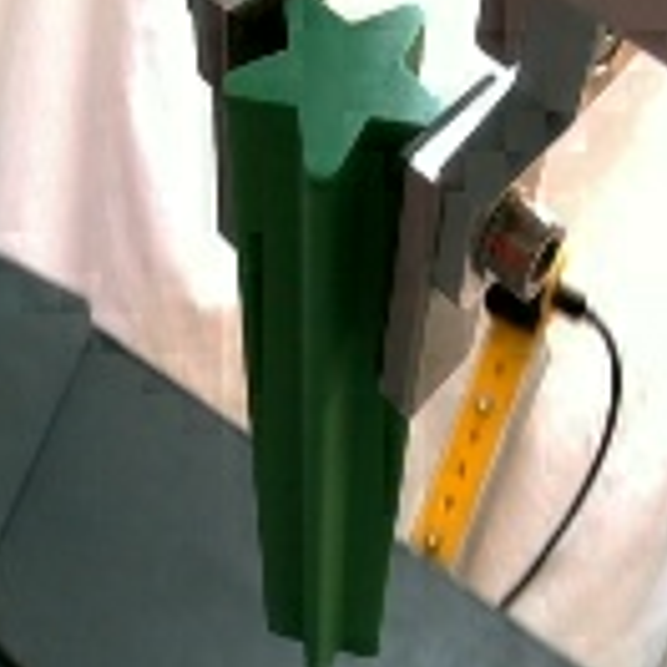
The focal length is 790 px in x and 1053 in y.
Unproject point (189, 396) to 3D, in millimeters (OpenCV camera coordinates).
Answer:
(-109, 36, 591)

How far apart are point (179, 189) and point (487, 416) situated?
0.34m

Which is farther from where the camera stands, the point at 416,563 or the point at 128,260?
the point at 128,260

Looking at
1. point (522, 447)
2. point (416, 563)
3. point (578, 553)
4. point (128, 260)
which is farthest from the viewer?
point (128, 260)

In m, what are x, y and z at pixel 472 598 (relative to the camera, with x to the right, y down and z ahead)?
(0.085, 0.122, 0.482)

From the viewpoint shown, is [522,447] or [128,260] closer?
[522,447]

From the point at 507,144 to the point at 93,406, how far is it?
20.52 inches

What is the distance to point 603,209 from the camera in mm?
603

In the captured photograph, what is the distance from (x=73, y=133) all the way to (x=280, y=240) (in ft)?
2.46

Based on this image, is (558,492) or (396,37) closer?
(396,37)

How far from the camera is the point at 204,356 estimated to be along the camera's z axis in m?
0.68

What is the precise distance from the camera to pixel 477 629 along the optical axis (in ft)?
1.53

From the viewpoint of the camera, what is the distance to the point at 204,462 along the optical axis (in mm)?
548

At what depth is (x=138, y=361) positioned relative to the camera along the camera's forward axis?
0.62 m

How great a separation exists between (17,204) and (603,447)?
620 millimetres

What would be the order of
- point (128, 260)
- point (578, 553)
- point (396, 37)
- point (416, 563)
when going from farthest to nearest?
point (128, 260)
point (578, 553)
point (416, 563)
point (396, 37)

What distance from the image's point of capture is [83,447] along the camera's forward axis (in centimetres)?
55.5

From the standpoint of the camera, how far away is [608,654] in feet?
1.74

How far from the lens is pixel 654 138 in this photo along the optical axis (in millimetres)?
600

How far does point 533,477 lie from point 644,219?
6.28 inches

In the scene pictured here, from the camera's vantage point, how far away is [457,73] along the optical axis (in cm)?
65.4

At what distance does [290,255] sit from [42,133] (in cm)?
78.5

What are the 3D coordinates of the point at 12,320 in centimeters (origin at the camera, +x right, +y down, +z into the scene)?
(-23.3, -0.7, 56.6)
